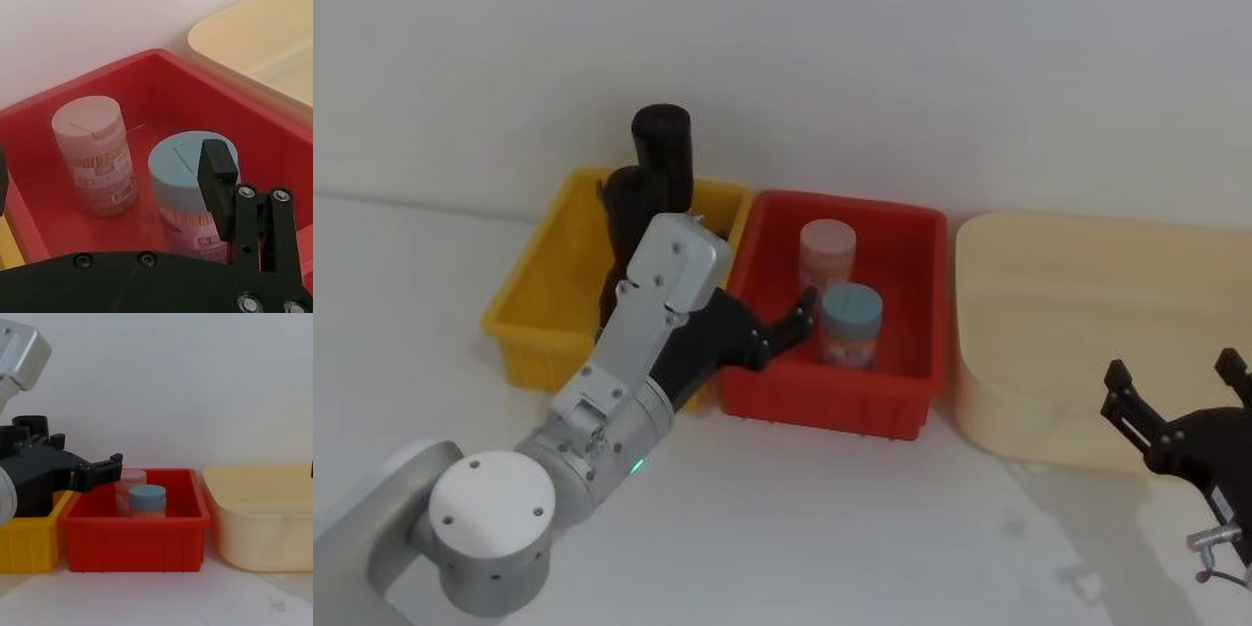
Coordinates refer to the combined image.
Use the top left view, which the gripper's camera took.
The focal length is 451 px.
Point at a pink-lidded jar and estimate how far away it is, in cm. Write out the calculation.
Position in the image: (91, 151)
Edge pixels: (81, 97), (110, 214)
Apparent size = √((110 − 81)² + (214 − 97)²) = 121 px
True size ≈ 9.1 cm
Depth = focal length × true size ÷ apparent size = 451 × 9.1 ÷ 121 = 33.9 cm
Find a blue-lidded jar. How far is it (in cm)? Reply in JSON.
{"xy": [183, 185], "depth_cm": 23.9}
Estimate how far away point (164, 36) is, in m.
0.43
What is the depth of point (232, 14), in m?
0.44
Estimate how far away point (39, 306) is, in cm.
10.6
